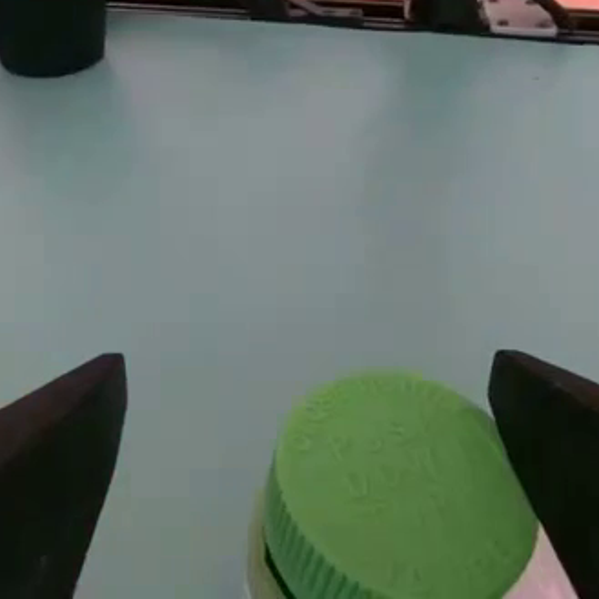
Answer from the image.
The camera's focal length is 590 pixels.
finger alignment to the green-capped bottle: right by 0.5 inches, then down by 0.4 inches
